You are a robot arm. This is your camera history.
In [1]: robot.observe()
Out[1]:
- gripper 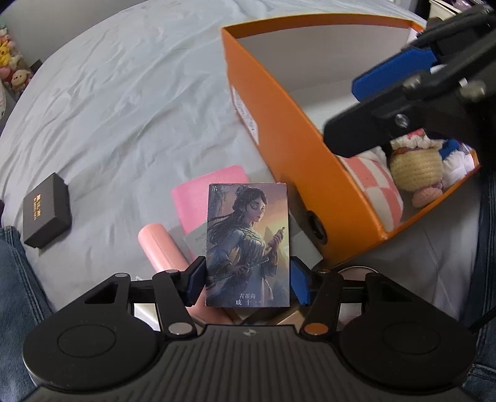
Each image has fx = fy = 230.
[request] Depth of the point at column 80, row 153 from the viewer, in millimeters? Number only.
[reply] 281
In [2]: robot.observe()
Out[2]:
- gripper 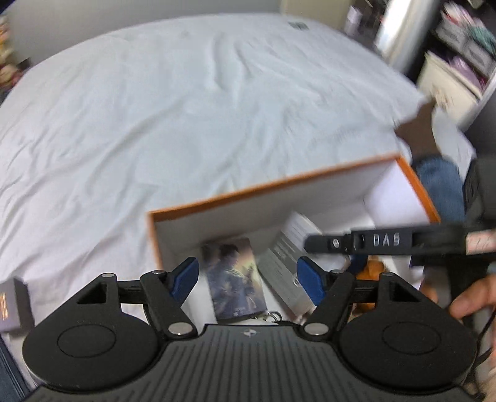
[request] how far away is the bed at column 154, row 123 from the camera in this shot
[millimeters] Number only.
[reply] 400
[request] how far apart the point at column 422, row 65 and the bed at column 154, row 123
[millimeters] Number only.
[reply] 2453
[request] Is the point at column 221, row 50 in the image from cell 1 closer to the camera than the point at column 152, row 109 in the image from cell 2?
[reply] Yes
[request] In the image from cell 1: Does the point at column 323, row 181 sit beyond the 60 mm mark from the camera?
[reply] Yes
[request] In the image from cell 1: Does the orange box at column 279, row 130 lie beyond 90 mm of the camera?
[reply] Yes
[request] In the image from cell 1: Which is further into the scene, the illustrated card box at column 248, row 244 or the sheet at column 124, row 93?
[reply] sheet
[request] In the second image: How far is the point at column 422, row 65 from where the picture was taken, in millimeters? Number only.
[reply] 1458
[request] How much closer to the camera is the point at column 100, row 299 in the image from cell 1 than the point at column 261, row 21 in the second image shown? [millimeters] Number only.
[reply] 801
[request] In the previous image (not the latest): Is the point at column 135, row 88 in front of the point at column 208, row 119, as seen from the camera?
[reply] No
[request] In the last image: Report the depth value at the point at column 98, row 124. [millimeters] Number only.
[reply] 389
